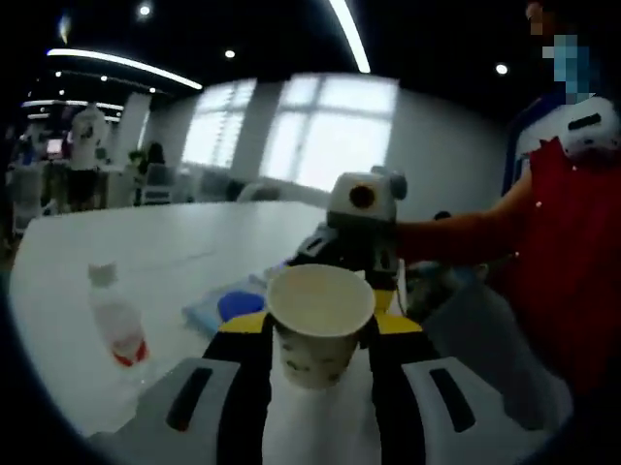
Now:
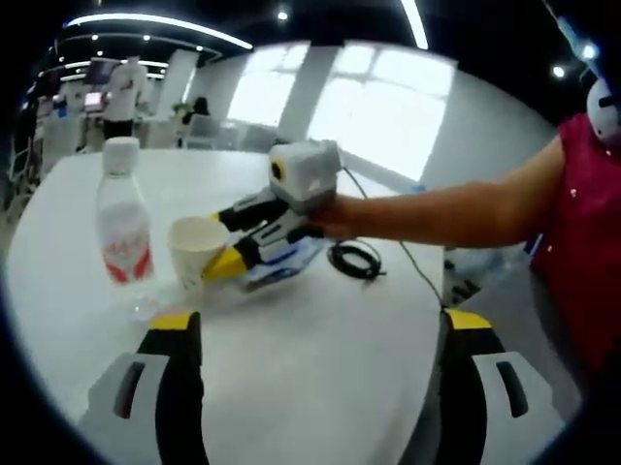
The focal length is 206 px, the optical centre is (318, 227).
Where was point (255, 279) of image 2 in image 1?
hidden
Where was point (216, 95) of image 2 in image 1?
[170, 140]
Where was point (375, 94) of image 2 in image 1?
[322, 124]
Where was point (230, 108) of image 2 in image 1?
[183, 153]
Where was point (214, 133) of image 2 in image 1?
[171, 181]
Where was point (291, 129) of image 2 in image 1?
[243, 169]
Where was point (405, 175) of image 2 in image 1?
hidden
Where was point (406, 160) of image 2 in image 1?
hidden
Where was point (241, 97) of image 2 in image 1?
[193, 140]
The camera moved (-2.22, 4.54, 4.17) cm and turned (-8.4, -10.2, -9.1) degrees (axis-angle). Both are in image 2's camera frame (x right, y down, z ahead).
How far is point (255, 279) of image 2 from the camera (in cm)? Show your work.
Same point in image 1: hidden, so can't triangulate
Depth by eye ~ 25.9 cm
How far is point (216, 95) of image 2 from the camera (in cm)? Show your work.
Same point in image 1: (170, 140)
Lens distortion: too large to triangulate
Depth by eye ~ 391.2 cm
